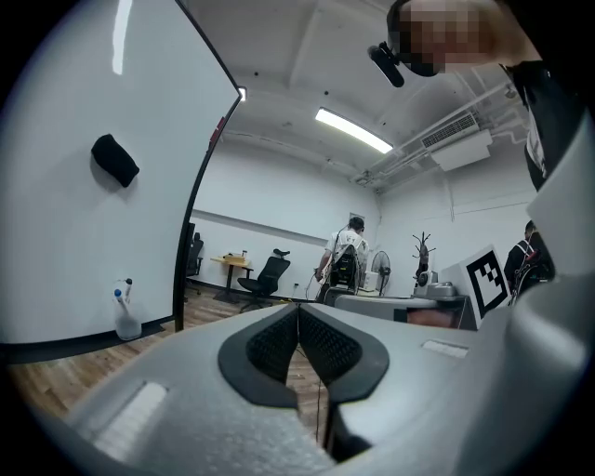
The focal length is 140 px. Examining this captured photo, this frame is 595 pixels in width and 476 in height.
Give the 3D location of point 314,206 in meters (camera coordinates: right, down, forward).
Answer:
(0.369, -0.633, 2.904)

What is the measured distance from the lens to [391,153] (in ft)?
6.879

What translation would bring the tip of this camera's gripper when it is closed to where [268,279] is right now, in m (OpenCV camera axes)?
(-0.483, 0.648, 2.112)

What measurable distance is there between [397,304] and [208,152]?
604 mm

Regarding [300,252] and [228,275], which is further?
[300,252]

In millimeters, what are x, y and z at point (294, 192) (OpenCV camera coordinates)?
(-61, -908, 2819)

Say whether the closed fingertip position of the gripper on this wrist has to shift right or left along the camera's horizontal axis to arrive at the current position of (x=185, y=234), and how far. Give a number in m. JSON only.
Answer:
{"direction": "left", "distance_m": 0.362}

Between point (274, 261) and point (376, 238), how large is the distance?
2.513 meters

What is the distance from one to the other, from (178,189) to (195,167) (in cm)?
9.3

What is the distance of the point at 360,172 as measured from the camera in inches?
110.51

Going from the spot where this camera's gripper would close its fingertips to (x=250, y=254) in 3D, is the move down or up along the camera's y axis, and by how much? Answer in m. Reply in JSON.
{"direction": "down", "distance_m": 0.285}

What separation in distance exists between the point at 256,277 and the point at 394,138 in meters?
3.725

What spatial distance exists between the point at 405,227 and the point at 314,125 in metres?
2.719

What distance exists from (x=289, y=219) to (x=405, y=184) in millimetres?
2804

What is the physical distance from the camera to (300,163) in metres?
2.873

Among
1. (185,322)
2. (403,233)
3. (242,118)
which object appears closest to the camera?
(185,322)

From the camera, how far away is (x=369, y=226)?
319.6 centimetres

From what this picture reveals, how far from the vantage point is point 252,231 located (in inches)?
104.00

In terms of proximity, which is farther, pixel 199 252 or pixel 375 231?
pixel 375 231

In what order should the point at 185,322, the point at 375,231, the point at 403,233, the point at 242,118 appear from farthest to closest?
the point at 375,231 > the point at 403,233 > the point at 242,118 > the point at 185,322

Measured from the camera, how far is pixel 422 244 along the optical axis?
1.671m

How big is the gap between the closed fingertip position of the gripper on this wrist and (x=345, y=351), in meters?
0.053

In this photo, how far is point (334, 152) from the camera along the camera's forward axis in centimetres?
267.7

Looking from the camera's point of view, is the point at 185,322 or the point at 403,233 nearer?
the point at 185,322

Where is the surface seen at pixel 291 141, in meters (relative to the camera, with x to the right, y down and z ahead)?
(-0.115, -1.922, 2.514)

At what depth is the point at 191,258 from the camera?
2090 mm

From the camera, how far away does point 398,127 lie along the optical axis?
1.716 m
